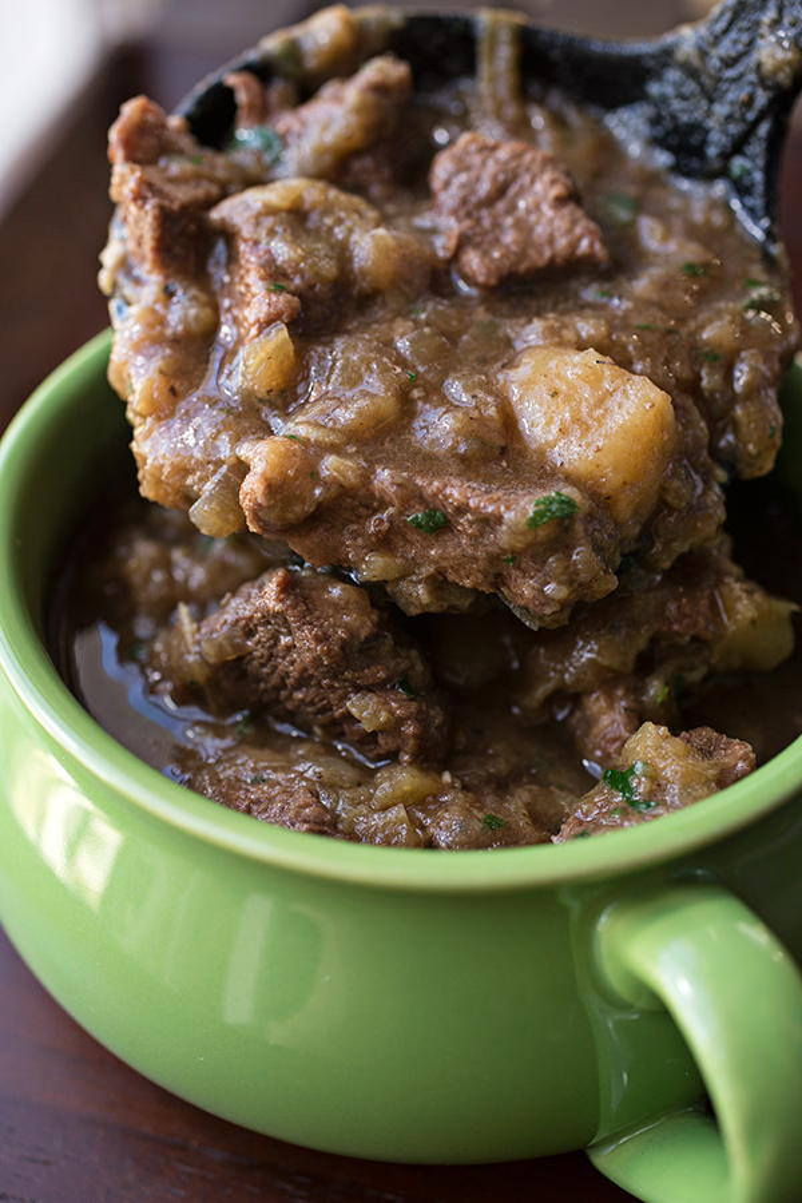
the chunk of beef located at (491, 492) camera distance: 0.207 meters.
the point at (87, 628) compared to the potato chunk located at (595, 425), nearer: The potato chunk located at (595, 425).
the point at (373, 497) camera range: 0.211 meters.
camera-to-point at (360, 411) distance: 0.214 meters.
measured depth of the point at (366, 161): 0.253 meters.
